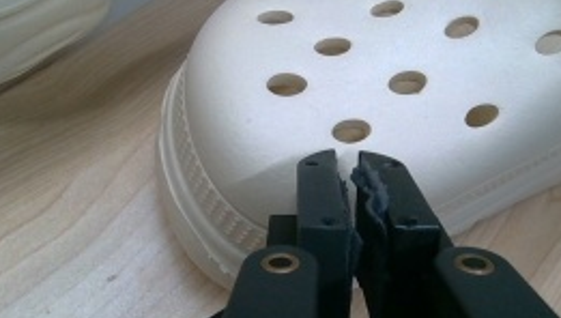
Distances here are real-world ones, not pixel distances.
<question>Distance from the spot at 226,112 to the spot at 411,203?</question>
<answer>The distance is about 4.5 centimetres.</answer>
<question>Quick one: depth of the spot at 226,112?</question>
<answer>Somewhere near 10.2 centimetres.</answer>
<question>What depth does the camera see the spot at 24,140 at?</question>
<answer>It's about 16.4 centimetres away.</answer>
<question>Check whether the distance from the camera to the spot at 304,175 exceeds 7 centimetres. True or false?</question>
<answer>true</answer>
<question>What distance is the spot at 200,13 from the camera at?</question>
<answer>20.6 centimetres from the camera.</answer>
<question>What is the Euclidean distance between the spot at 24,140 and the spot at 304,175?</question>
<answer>Just about 11.9 centimetres.</answer>
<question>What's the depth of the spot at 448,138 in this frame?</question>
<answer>It's about 10.2 centimetres away.</answer>
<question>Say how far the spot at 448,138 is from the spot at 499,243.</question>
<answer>Estimated: 9.7 centimetres.</answer>
